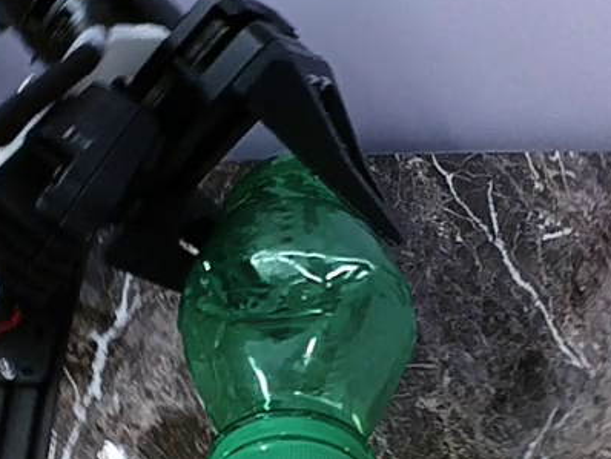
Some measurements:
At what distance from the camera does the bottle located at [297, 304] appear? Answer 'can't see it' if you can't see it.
11.9 centimeters.

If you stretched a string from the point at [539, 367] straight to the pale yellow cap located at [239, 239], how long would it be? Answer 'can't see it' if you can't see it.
can't see it

